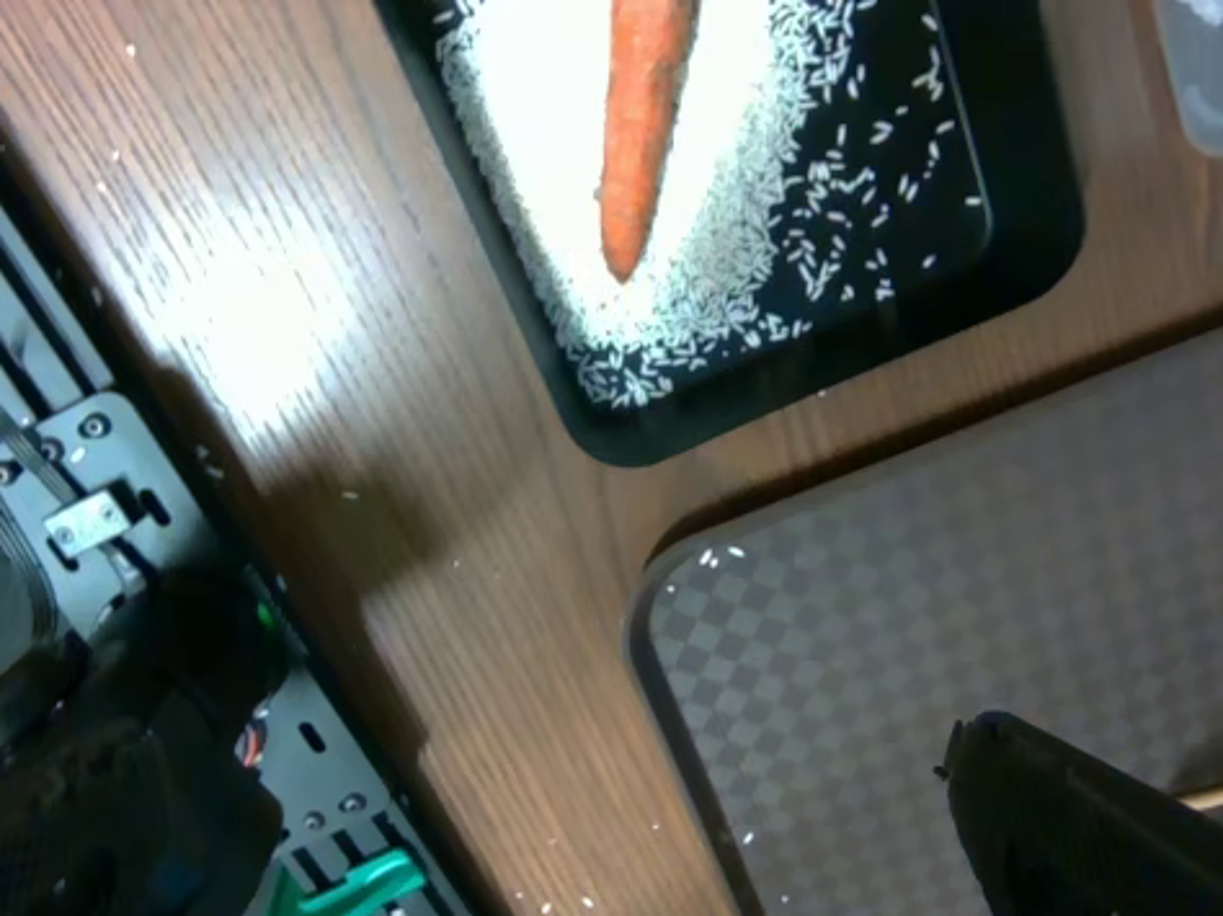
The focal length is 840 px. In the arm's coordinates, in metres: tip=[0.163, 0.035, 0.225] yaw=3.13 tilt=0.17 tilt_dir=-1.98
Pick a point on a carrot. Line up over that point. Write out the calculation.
Carrot: pixel (654, 86)
Where the gripper would land: (511, 368)
Gap right in the image ≈ 0.046 m
Gap up in the image ≈ 0.099 m
Image right, in the arm's axes = (cos(yaw), sin(yaw)) = (cos(3.13), sin(3.13)) = (-1.000, 0.012)
Image up, in the arm's axes = (-sin(yaw), cos(yaw)) = (-0.012, -1.000)
Move = gap right × image right + gap up × image up = 0.046 × (-1.000, 0.012) + 0.099 × (-0.012, -1.000) = (-0.047, -0.098) m
Target = tip + move = (0.163, 0.035) + (-0.047, -0.098) = (0.116, -0.063) m
Length of the move = √((-0.047)² + (-0.098)²) = 0.109 m
Lined up before the move (within 0.02 m)? 0.109 ≥ 0.02, so no
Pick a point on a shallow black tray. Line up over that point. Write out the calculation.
Shallow black tray: pixel (1020, 246)
Where the gripper would land: (511, 368)
Gap right in the image ≈ 0.182 m
Gap up in the image ≈ 0.048 m
Image right, in the arm's axes = (cos(yaw), sin(yaw)) = (cos(3.13), sin(3.13)) = (-1.000, 0.012)
Image up, in the arm's axes = (-sin(yaw), cos(yaw)) = (-0.012, -1.000)
Move = gap right × image right + gap up × image up = 0.182 × (-1.000, 0.012) + 0.048 × (-0.012, -1.000) = (-0.183, -0.046) m
Target = tip + move = (0.163, 0.035) + (-0.183, -0.046) = (-0.020, -0.011) m
Length of the move = √((-0.183)² + (-0.046)²) = 0.189 m
Lined up before the move (within 0.02 m)? 0.189 ≥ 0.02, so no
